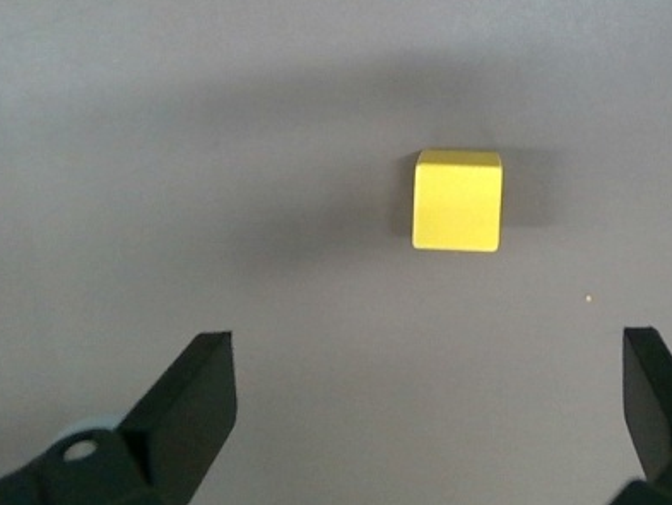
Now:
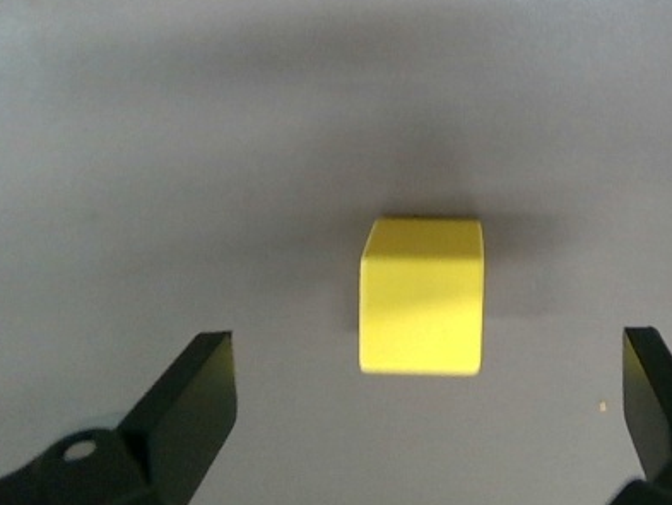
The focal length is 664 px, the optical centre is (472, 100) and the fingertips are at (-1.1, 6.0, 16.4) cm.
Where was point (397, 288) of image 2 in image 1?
[441, 187]
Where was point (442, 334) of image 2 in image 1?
[471, 220]
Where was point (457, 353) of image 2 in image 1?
[482, 236]
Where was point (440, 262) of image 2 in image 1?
[471, 168]
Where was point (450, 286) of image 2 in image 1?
[478, 187]
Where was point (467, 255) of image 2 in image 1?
[491, 165]
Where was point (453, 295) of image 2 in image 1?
[480, 193]
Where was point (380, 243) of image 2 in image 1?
[428, 160]
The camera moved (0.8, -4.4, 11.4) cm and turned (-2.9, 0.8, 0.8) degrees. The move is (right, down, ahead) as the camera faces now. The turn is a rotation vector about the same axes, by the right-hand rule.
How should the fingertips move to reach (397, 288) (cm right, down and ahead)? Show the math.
Match in image 1: (441, 187)
Lens distortion: small
With the camera's turn undone = (441, 187) rotated by (2.9, -0.8, -0.8) degrees = (433, 154)
Parallax in y = 154 − 288 = -134 px
Pixels from centre = 154 − 100 = 54 px
Depth = (focal length × move down − pixels from centre × move ahead) ÷ parallax = (664 × (-4.4) − 54 × 11.4) ÷ (-134) = (-2921.6 − 615.6) ÷ (-134) = -3537.2 ÷ (-134) = 26.4 cm
Right of the camera = (x − centre x) × depth ÷ focal length = (397 − 472) × 26.4 ÷ 664 = -3.0 cm
Down from the camera = (y − centre y) × depth ÷ focal length = (288 − 100) × 26.4 ÷ 664 = 7.5 cm
From the fingertips = (right, down, depth) − fingertips = (-3.0, 7.5, 26.4) − (-1.1, 6.0, 16.4) = (-1.9, 1.5, 10.0) cm
Would the fingertips close on that exact spot? no
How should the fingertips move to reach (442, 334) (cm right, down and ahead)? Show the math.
Match in image 1: (471, 220)
Lens distortion: small
With the camera's turn undone = (471, 220) rotated by (2.9, -0.8, -0.8) degrees = (463, 186)
Parallax in y = 186 − 334 = -148 px
Pixels from centre = 186 − 100 = 86 px
Depth = (focal length × move down − pixels from centre × move ahead) ÷ parallax = (664 × (-4.4) − 86 × 11.4) ÷ (-148) = (-2921.6 − 980.4) ÷ (-148) = -3902 ÷ (-148) = 26.4 cm
Right of the camera = (x − centre x) × depth ÷ focal length = (442 − 472) × 26.4 ÷ 664 = -1.2 cm
Down from the camera = (y − centre y) × depth ÷ focal length = (334 − 100) × 26.4 ÷ 664 = 9.3 cm
From the fingertips = (right, down, depth) − fingertips = (-1.2, 9.3, 26.4) − (-1.1, 6.0, 16.4) = (-0.1, 3.3, 10.0) cm
Would the fingertips close on that exact spot? no
